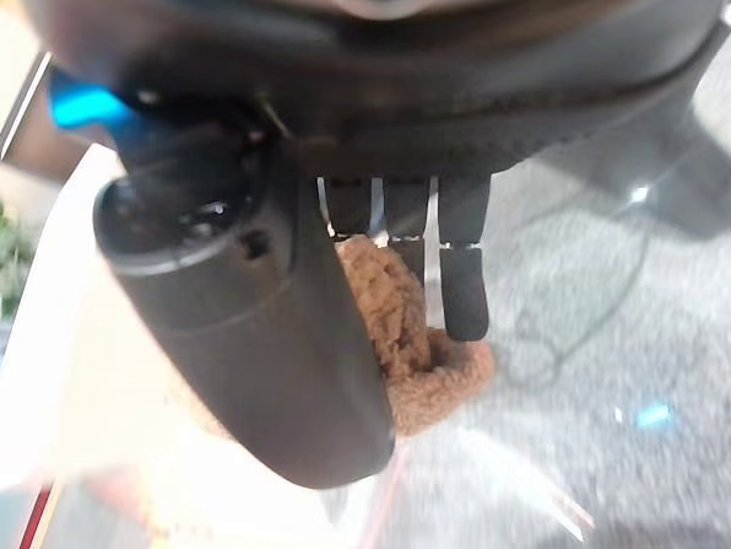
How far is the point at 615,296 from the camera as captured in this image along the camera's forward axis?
426 mm

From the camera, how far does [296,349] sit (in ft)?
0.20

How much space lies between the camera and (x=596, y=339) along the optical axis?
42.2 centimetres

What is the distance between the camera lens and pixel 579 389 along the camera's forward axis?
1.370 feet

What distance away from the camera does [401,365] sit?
0.321ft

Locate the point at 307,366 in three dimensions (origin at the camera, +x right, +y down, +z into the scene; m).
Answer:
(-0.010, 0.016, 0.064)

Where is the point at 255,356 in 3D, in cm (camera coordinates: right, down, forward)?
(-1.8, 1.3, 5.9)

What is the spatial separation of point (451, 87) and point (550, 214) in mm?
526

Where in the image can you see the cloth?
[405, 332]

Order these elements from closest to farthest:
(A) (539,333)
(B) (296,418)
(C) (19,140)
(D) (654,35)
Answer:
(D) (654,35) < (B) (296,418) < (A) (539,333) < (C) (19,140)

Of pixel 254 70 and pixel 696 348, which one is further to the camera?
pixel 696 348

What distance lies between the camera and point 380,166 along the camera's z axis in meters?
0.07

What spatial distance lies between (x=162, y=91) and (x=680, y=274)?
19.89 inches

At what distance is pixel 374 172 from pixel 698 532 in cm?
46.8

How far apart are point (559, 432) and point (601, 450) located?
4.2 cm

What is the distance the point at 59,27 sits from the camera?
0.141 feet

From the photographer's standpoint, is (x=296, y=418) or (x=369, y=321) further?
(x=369, y=321)

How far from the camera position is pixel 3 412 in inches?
14.40
